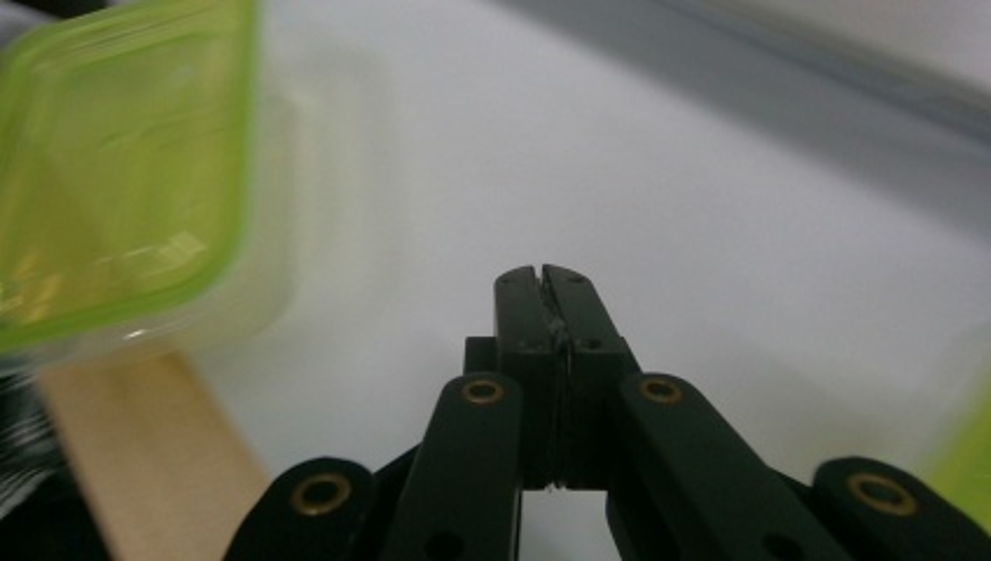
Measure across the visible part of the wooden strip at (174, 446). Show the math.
True span ~ 5.5 cm
Edge pixels: (83, 486), (229, 423)
Span in the image = sqrt((229 - 83)**2 + (486 - 423)**2) = 159 px
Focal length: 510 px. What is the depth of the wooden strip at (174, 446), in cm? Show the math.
Depth = focal length * true span / span in the image = 510 * 5.5 / 159 = 17.6 cm
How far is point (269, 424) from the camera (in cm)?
17.4
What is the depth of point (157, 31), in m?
0.201
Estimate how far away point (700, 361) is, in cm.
15.7
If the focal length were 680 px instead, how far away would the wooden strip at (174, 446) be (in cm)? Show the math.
Depth = focal length * true span / span in the image = 680 * 5.5 / 159 = 23.5 cm
